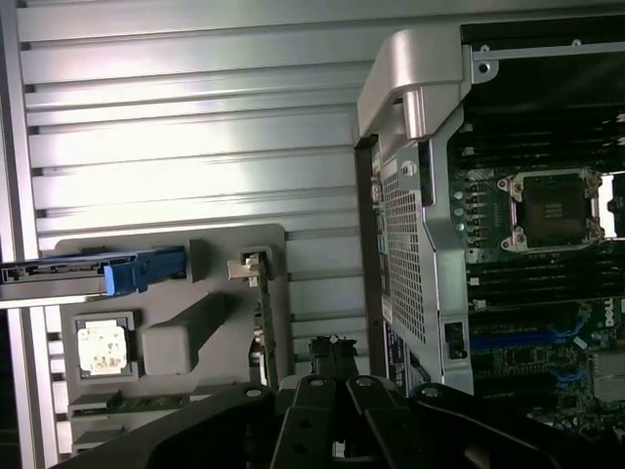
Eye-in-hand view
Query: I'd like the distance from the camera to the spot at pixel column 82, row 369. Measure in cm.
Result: About 35.2 cm
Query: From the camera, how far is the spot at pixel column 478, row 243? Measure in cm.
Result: About 35.5 cm
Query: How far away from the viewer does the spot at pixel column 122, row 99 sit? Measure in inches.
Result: About 14.4 in
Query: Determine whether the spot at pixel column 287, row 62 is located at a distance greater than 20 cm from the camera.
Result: Yep
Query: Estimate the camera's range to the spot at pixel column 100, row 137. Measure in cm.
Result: About 36.7 cm
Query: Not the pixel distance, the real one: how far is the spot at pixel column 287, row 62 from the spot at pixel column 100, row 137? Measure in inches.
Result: About 7.6 in
